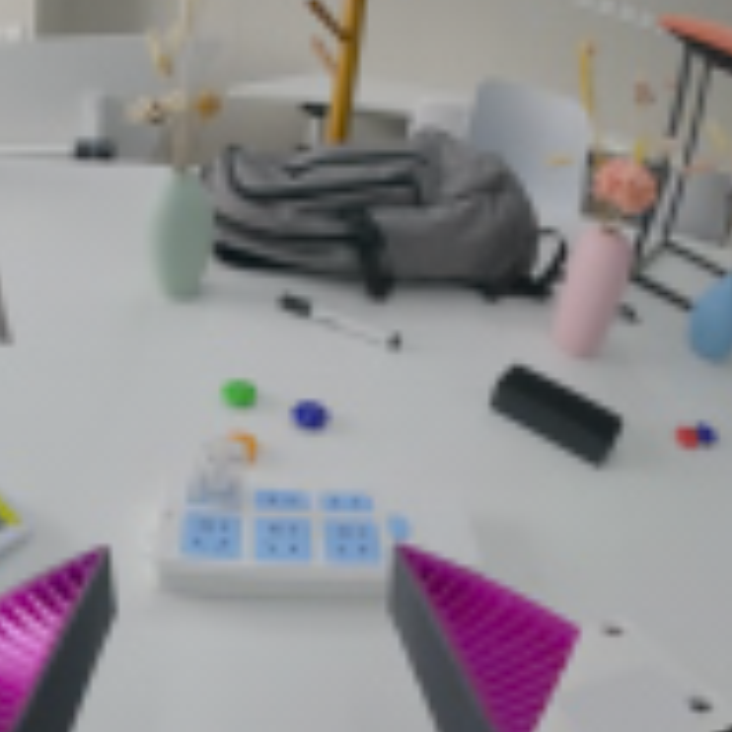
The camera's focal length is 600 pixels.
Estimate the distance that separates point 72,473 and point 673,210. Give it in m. Roughly 1.244 m
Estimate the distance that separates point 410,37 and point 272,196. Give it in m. Roughly 2.219 m
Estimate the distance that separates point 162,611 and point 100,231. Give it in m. Roughly 0.628 m
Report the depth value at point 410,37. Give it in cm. Roughly 248.7 cm
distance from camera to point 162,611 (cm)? Roughly 33.8 cm
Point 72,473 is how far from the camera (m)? Roughly 0.414 m
